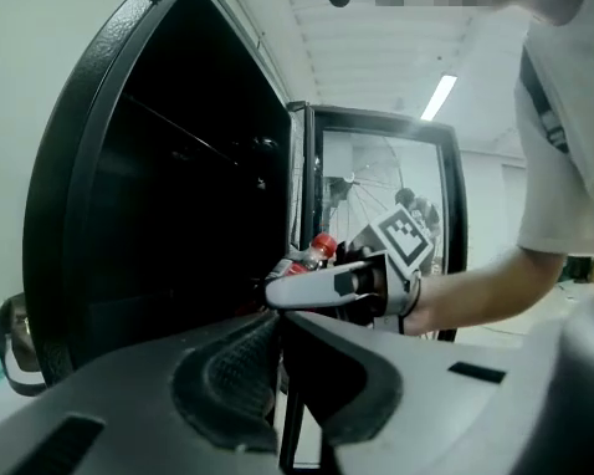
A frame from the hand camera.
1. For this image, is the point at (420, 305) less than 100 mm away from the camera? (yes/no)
No.
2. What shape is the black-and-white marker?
The marker is square.
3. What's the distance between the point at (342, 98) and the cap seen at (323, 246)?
About 3328 mm apart.
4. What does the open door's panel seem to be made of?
Clear glass or plastic
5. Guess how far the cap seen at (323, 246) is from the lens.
Roughly 214 mm.
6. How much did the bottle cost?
Can't tell from the photo
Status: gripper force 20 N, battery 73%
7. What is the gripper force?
The gripper force is 20 N.
